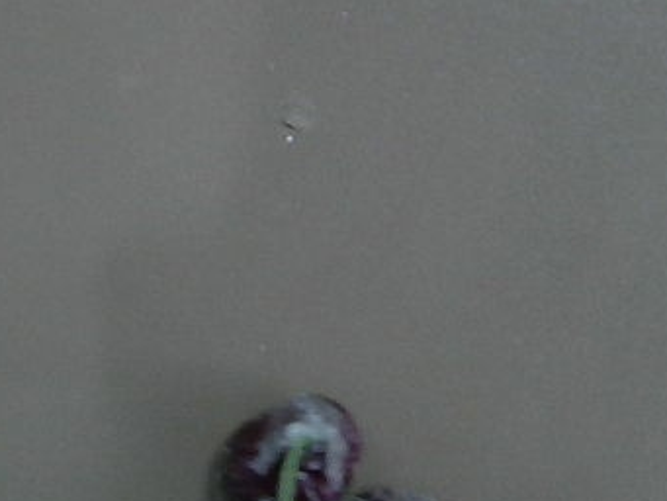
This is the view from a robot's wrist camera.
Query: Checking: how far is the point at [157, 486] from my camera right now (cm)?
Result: 18.4
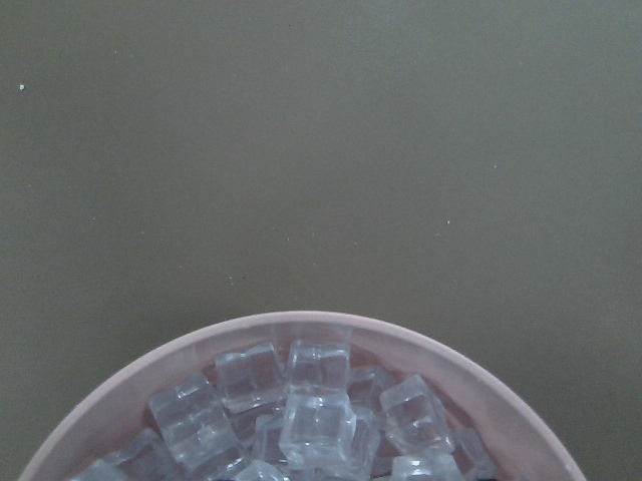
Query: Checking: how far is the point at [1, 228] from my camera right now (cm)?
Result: 25.4
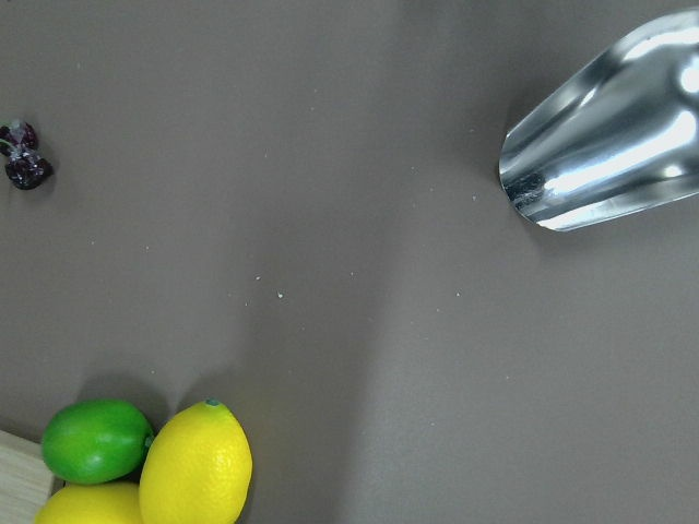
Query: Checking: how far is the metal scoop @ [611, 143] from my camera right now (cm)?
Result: 29.8
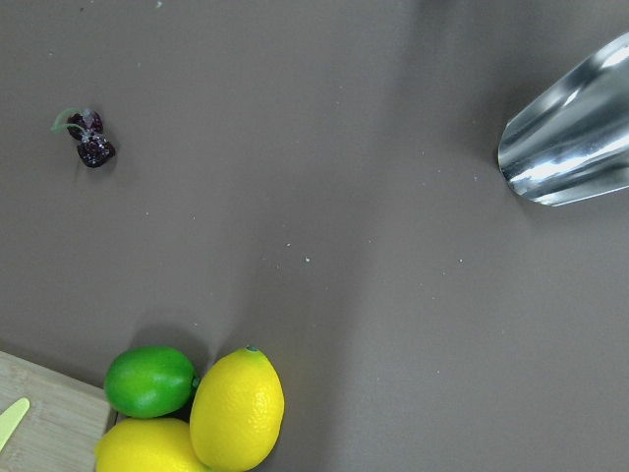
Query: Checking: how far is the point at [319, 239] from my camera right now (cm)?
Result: 36.4
